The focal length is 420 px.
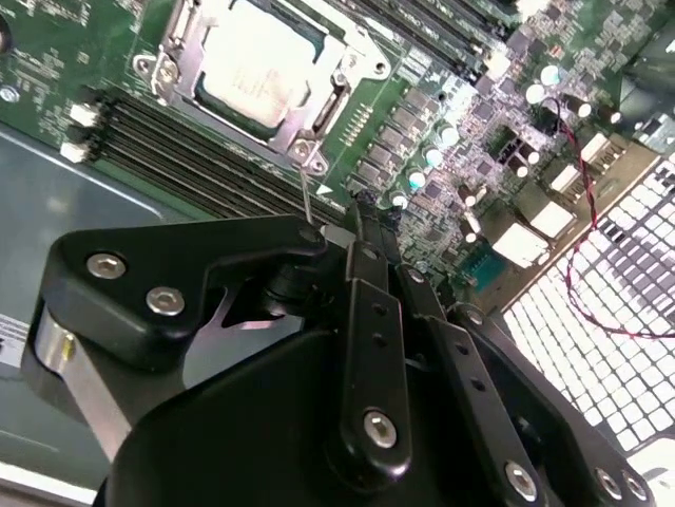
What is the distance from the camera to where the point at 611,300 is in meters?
0.165

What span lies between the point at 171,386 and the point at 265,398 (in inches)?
0.64

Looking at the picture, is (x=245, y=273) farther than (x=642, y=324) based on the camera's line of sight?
No

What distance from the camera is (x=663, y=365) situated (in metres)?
0.136

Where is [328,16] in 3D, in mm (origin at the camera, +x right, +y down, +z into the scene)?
(-3, -101, 179)

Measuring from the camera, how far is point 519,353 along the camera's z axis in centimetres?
10.8

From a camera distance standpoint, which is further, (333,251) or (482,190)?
(482,190)

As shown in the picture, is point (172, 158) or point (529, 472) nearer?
point (529, 472)

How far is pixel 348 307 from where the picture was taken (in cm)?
8.9

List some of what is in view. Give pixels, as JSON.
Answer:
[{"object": "thin wire lever", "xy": [307, 194]}]

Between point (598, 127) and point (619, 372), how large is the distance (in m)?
0.113

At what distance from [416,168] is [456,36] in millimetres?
61

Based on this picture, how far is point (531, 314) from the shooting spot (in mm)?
199

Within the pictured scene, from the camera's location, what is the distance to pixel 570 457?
3.18 inches

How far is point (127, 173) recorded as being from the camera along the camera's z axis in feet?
0.716

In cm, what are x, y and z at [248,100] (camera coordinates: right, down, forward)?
(-4.0, -6.9, 19.2)

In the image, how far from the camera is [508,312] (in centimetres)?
21.4

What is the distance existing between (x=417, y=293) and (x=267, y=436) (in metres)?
0.064
